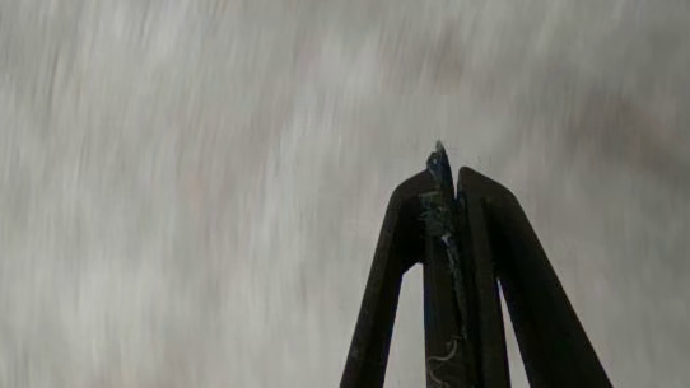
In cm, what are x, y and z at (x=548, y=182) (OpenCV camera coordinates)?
(9.8, -0.5, 39.7)

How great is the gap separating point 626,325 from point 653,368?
0.029 metres

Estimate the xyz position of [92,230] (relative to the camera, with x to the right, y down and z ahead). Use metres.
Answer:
(-0.121, 0.018, 0.395)

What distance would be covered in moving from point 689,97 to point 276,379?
0.805ft

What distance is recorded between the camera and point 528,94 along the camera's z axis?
0.390 metres

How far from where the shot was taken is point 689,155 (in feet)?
1.295

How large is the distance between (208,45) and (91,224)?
4.02 inches

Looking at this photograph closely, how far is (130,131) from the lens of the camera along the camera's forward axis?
0.389m

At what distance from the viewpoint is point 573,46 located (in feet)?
1.266

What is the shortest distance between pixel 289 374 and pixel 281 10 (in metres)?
0.177

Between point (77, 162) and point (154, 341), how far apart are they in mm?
95

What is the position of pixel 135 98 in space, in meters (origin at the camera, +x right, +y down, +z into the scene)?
(-0.097, -0.043, 0.386)

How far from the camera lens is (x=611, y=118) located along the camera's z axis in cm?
39.2

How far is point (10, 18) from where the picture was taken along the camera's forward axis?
380 millimetres

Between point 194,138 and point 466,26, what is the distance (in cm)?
13.8

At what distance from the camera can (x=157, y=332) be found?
15.92 inches

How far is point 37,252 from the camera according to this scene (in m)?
0.396

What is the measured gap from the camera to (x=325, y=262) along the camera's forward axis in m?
0.400
